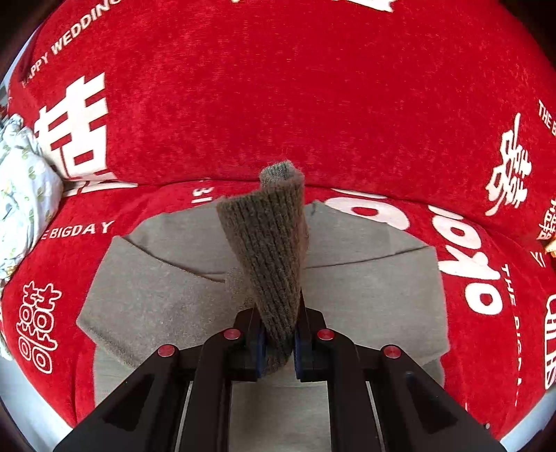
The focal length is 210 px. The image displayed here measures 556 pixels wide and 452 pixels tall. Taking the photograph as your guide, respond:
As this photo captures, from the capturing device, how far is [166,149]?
26.9cm

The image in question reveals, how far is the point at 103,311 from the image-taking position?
0.629ft

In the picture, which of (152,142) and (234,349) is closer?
(234,349)

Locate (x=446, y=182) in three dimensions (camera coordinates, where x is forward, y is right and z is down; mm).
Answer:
(248, 254, -85)

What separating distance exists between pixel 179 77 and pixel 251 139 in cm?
13.5

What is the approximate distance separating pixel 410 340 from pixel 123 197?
0.533 meters

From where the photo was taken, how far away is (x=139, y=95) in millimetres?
216

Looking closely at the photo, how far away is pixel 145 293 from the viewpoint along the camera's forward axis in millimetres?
214

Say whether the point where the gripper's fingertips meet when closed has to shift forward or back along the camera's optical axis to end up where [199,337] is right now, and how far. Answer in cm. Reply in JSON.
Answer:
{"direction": "forward", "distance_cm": 5.5}

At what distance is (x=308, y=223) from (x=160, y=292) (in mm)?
207

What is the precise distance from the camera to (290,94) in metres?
0.202

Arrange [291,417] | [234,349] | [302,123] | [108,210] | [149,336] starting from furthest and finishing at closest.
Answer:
[108,210] → [302,123] → [149,336] → [291,417] → [234,349]

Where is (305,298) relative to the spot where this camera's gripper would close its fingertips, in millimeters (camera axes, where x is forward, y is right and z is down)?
(92, 27, 30)

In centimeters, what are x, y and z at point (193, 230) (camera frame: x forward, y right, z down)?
(27.3, -11.7, -0.9)

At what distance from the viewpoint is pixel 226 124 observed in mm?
236

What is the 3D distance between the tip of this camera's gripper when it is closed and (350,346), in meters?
0.067

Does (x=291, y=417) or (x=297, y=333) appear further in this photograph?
(x=291, y=417)

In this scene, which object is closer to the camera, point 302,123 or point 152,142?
point 302,123

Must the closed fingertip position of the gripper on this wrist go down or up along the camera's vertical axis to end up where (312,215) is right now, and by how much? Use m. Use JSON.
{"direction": "up", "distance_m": 0.066}

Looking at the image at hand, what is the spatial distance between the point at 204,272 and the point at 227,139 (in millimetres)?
170

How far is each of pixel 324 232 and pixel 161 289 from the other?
0.215 m

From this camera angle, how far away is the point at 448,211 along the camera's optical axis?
1.058 ft

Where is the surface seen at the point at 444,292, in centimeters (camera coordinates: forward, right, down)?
(22.9, 23.2, 7.7)

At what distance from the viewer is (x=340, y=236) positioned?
270 mm

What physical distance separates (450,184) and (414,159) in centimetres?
8.7

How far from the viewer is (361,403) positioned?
43 millimetres

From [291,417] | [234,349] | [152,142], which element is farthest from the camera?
[152,142]
